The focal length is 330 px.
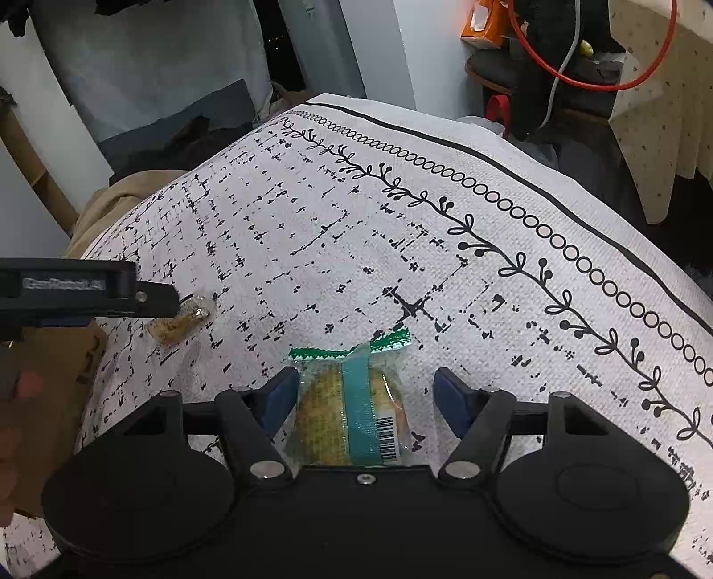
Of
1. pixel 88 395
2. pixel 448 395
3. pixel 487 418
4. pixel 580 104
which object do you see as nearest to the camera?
pixel 487 418

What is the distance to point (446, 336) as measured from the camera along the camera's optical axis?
0.166 m

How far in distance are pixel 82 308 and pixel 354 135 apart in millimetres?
292

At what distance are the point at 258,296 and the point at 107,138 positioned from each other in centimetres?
184.2

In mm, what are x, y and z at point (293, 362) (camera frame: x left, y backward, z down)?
(39, -173, 38)

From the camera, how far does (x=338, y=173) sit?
0.279 m

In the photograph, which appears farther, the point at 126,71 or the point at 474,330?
the point at 126,71

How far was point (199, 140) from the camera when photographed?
1206 mm

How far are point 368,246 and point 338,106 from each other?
26.5 cm

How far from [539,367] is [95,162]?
1927 millimetres

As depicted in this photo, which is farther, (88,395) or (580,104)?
(580,104)

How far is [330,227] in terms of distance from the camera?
23.9 cm

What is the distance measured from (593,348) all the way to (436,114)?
29.95 inches

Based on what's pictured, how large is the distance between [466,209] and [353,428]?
15.2 cm

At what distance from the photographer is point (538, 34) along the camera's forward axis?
0.368m

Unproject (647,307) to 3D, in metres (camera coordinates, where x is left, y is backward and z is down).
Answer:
(-0.157, -0.136, 0.009)

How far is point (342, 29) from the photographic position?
92.2 cm

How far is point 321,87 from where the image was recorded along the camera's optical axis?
4.102ft

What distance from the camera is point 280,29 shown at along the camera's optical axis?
52.45 inches

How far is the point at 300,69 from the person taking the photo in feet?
4.298

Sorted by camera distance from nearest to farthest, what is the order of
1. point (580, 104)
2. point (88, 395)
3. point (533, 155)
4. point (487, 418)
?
point (487, 418), point (88, 395), point (580, 104), point (533, 155)

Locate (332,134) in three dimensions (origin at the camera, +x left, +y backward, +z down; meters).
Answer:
(0.036, -0.329, -0.170)

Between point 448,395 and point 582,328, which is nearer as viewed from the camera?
point 448,395
